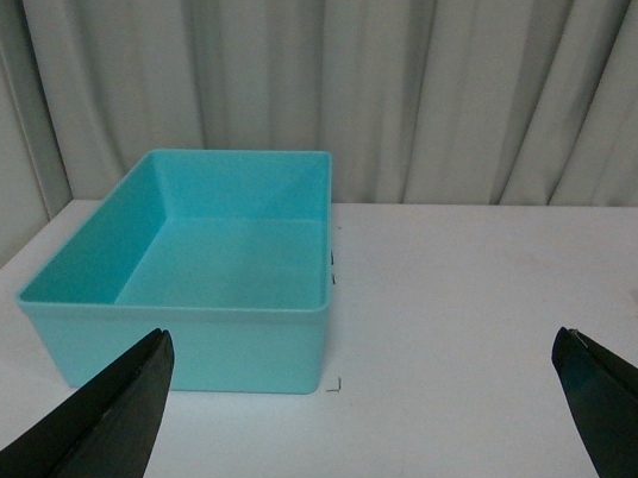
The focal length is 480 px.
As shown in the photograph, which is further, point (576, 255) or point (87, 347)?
point (576, 255)

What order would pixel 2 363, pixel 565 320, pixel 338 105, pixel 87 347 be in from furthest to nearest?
pixel 338 105
pixel 565 320
pixel 2 363
pixel 87 347

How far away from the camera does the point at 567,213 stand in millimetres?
716

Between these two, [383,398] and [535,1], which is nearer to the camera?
[383,398]

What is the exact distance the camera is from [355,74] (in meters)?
0.567

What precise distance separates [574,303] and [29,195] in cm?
67.2

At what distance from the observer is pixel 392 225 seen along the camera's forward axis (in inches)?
26.37

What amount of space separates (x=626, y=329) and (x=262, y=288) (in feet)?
1.262

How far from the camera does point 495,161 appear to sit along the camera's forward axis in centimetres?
63.1

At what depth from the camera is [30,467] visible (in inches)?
2.47

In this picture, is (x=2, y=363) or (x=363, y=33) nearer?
(x=2, y=363)

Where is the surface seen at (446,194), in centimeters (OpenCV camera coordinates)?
(17.6, -6.2, 65.5)

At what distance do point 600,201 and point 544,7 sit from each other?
0.908 ft

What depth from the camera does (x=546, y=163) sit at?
0.643 m

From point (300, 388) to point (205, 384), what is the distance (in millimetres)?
80

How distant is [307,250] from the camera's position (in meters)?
0.598

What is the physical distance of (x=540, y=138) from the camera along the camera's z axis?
61.9cm

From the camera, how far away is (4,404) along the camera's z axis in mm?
385

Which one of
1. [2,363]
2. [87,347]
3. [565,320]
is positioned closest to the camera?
[87,347]

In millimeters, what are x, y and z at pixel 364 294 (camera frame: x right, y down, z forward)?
(50, 61, 525)

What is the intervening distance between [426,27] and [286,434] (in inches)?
18.13

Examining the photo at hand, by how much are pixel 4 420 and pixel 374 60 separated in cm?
50.9

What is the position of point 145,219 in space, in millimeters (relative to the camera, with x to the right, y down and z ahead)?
(-213, -24, 581)
